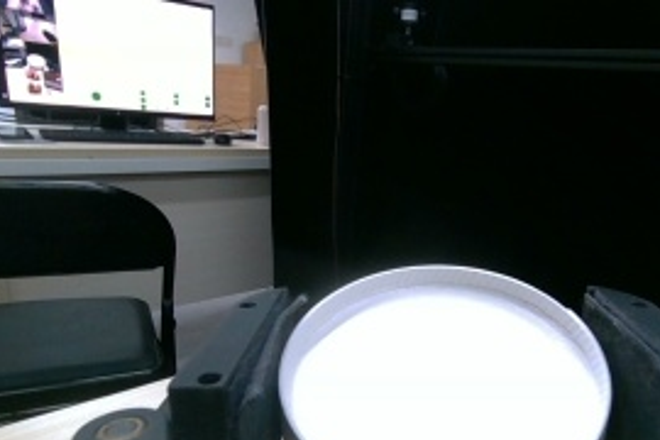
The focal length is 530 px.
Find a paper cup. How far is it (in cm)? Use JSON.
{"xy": [446, 372], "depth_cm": 8.9}
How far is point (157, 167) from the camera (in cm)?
147.3
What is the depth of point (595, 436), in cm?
7.7
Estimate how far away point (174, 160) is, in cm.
149.8
